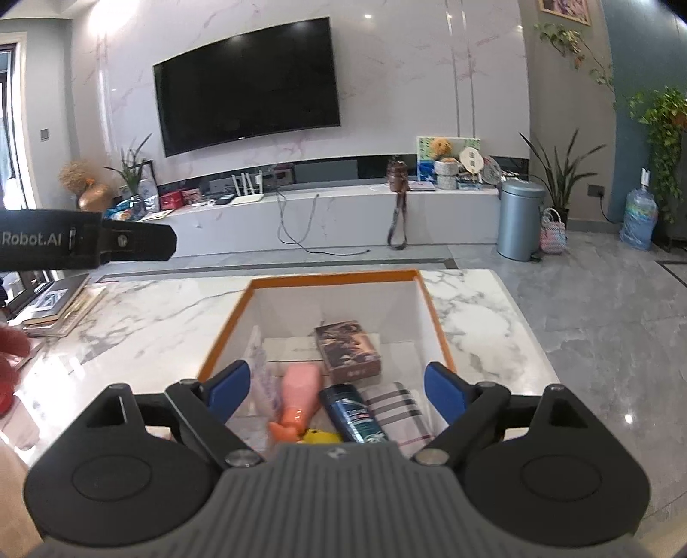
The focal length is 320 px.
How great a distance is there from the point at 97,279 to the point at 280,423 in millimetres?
2357

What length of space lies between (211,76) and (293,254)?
1.24 m

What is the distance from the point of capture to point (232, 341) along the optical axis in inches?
12.79

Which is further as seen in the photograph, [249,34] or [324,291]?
[249,34]

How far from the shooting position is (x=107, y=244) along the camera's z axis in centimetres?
9.6

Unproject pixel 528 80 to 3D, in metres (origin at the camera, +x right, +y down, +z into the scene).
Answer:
(1.184, -1.290, 1.426)

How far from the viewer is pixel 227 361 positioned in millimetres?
304

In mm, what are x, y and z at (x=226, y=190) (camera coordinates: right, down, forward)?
(-730, -637, 1959)

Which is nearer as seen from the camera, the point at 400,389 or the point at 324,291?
the point at 400,389

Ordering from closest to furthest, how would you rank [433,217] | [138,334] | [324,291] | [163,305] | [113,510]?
1. [113,510]
2. [324,291]
3. [138,334]
4. [163,305]
5. [433,217]

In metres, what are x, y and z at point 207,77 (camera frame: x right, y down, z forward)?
(-0.796, -1.275, 1.536)

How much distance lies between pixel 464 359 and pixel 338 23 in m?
1.89

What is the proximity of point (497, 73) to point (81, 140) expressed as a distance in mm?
3155

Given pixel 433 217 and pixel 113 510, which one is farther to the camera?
pixel 433 217

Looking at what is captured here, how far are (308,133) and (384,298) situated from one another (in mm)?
1651

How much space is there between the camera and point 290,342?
41.7 centimetres

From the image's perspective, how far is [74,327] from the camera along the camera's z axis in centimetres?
55.4

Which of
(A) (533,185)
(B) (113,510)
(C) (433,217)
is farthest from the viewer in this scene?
(C) (433,217)

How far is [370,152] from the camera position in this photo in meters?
1.78

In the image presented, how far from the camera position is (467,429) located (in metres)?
0.07

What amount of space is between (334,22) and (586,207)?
205.4 centimetres

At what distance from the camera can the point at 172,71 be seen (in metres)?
1.52

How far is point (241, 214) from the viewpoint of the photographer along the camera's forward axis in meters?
1.80
